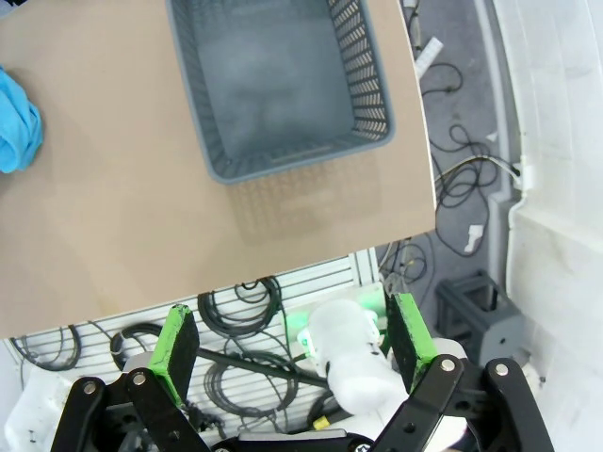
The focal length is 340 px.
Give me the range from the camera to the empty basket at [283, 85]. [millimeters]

The empty basket at [283, 85] sits about 459 mm away.

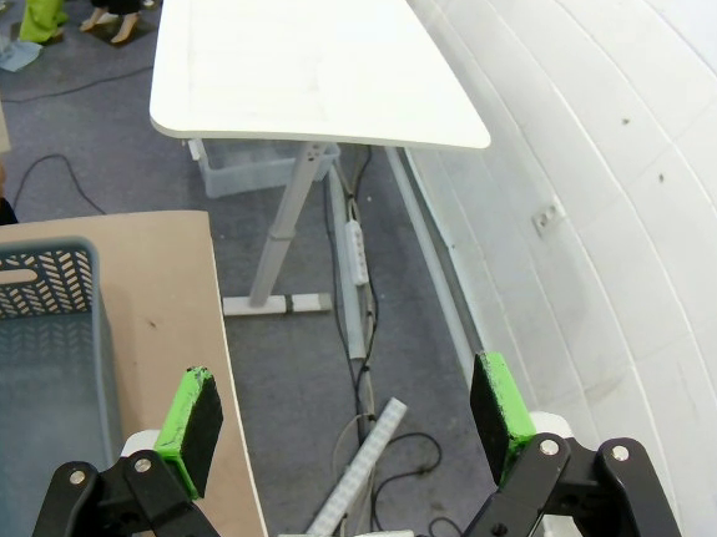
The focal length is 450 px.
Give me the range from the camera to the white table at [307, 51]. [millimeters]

The white table at [307, 51] sits about 764 mm away.

